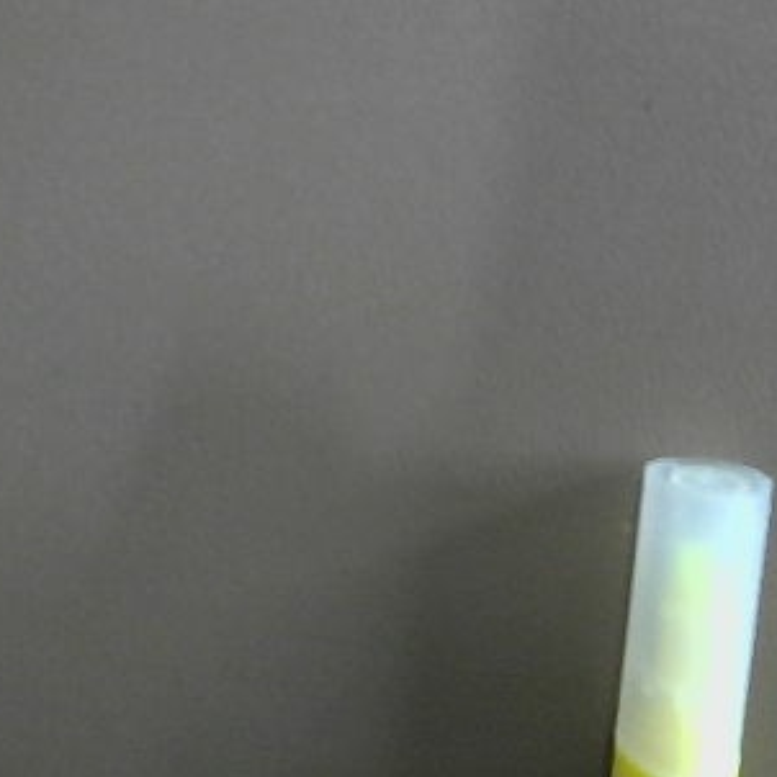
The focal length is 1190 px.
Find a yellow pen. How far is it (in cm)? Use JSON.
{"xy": [693, 657], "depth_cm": 14.1}
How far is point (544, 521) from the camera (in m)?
0.151
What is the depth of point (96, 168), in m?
0.145
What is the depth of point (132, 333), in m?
0.147
